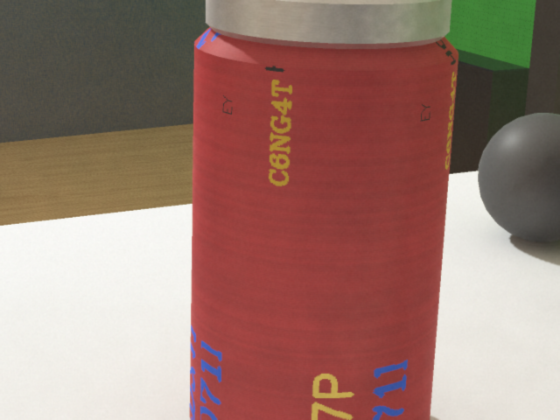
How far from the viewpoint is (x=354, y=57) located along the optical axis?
335 millimetres

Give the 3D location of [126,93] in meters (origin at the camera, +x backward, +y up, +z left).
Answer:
(-4.093, 0.404, 0.531)

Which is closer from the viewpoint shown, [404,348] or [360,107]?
[360,107]

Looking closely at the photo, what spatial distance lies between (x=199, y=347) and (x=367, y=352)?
5.7 centimetres

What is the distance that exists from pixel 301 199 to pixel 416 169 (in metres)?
0.036

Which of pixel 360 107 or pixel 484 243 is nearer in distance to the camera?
pixel 360 107

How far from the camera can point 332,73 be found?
0.333m

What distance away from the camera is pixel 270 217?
0.348m

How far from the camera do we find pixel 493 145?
604mm

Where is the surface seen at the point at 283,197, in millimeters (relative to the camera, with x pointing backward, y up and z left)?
(-345, 4, -1)

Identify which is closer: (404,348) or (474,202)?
(404,348)

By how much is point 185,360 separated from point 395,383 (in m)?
0.118

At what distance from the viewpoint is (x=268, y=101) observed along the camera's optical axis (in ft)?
1.112

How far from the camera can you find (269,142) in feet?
1.122

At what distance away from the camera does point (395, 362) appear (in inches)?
14.45

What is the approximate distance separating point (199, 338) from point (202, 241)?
33 mm

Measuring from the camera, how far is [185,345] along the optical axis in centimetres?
47.5
